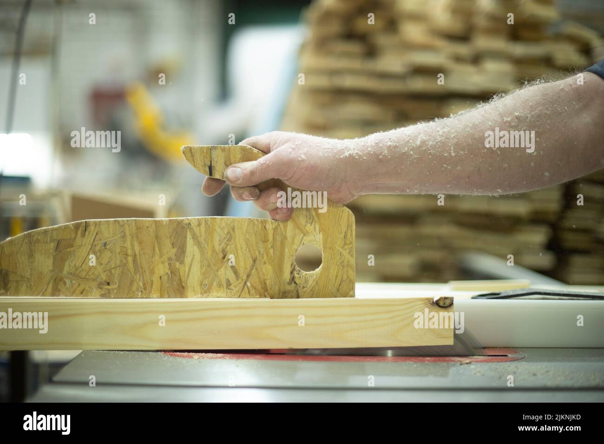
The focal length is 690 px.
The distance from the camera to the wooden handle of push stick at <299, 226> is 0.703 m.
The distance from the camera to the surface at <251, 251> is 0.699 m.
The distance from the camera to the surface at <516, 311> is 0.717 m.
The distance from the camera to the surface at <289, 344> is 0.665 m.
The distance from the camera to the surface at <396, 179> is 0.706 m.
